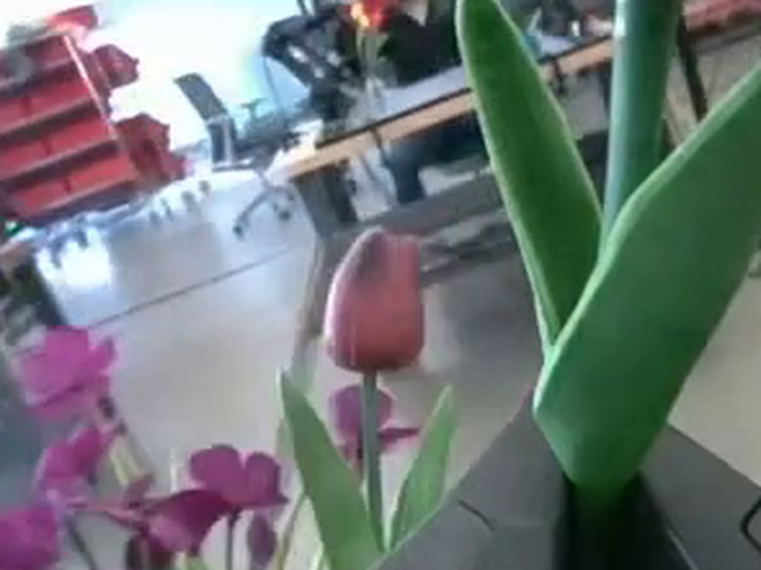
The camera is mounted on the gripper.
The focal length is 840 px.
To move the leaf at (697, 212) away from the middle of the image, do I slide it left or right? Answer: right
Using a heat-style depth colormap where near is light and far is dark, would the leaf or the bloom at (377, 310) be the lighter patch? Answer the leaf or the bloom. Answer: the leaf
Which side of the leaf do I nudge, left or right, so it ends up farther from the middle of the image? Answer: left
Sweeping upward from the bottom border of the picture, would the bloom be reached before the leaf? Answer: yes
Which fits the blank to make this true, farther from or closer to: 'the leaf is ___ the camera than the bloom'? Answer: closer to
